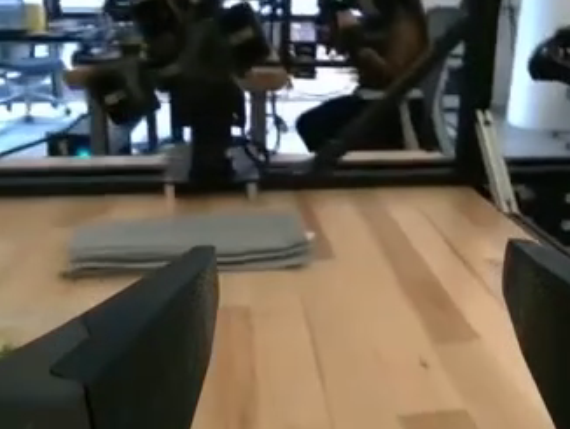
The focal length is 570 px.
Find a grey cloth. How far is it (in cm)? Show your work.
Pixel: (259, 240)
Endpoints: (69, 248), (310, 238)
Size in the image = sqrt((310 - 69)^2 + (248 - 238)^2) = 241 px
Real size: about 23.6 cm
Depth = focal length * real size / size in the image = 570 * 23.6 / 241 = 55.8 cm
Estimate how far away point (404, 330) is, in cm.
45.4
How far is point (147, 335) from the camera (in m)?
0.072
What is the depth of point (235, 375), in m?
0.397
